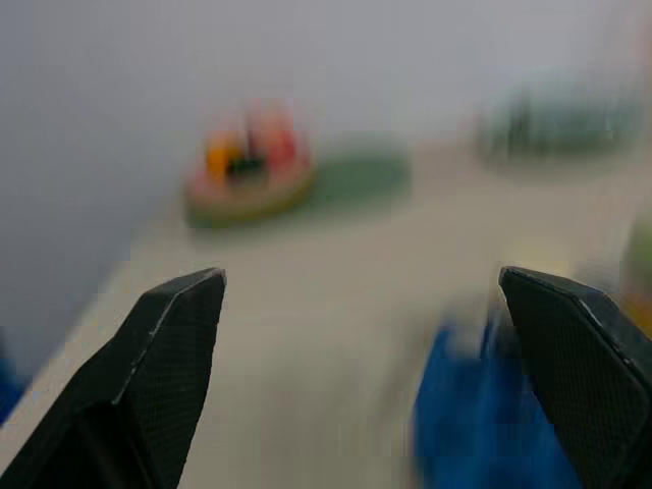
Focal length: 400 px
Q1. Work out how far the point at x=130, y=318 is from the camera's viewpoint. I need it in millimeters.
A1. That's 69 millimeters.

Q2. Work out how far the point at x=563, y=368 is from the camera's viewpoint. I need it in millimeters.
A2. That's 75 millimeters.

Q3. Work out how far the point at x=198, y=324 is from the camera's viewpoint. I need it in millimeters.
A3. That's 83 millimeters.

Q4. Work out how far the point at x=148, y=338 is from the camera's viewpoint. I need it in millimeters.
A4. That's 64 millimeters.

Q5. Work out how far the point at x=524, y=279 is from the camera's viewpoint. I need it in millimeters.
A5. That's 91 millimeters.

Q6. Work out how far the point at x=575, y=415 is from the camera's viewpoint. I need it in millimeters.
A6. That's 72 millimeters.

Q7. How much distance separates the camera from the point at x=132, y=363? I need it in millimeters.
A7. 60 millimeters.

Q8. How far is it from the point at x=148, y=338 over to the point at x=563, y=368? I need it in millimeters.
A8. Roughly 74 millimeters.

